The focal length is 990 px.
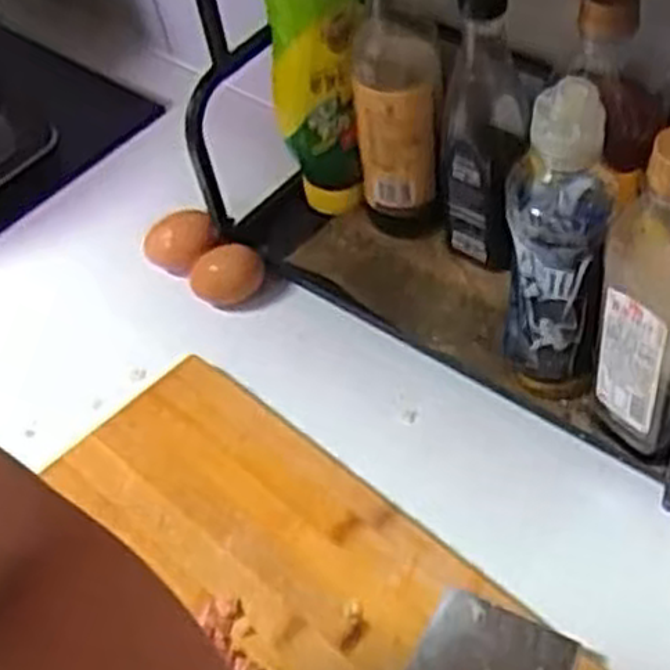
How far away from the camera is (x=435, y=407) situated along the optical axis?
698 millimetres

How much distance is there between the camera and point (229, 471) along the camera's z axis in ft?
2.20

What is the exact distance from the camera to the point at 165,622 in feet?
1.30

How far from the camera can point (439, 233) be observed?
30.17 inches

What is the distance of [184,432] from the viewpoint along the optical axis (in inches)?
27.23

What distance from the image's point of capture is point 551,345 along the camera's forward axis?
63.1cm

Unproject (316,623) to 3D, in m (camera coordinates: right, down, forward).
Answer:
(-0.008, 0.169, 0.600)

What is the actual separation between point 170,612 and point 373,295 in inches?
14.76

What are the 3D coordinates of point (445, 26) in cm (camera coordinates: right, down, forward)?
(7.8, -21.6, 68.5)

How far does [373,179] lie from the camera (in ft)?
2.45

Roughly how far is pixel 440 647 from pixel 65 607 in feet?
0.87

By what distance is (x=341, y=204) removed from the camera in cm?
80.0

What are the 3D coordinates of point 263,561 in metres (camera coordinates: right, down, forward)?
(-0.040, 0.139, 0.636)

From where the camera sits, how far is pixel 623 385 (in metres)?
0.59
